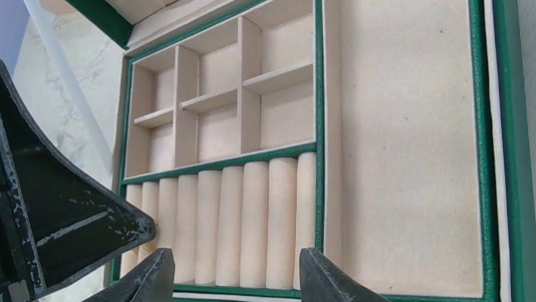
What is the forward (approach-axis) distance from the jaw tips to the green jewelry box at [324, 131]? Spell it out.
seven centimetres
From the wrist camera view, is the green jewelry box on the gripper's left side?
no
